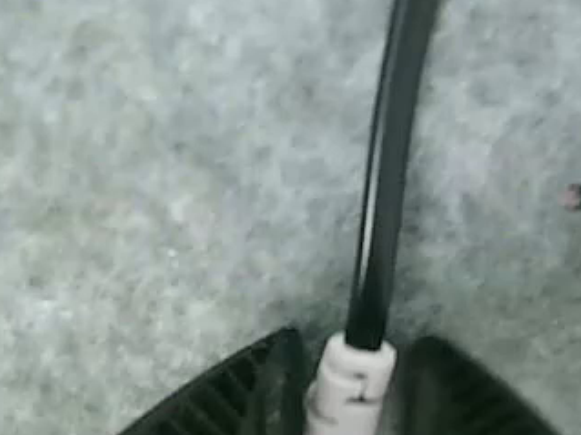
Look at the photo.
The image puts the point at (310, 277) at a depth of 11 centimeters.
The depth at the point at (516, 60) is 10 centimeters.
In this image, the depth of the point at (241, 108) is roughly 11 centimeters.
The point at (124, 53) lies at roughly 11 centimeters from the camera.
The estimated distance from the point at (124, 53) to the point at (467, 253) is 5 centimeters.
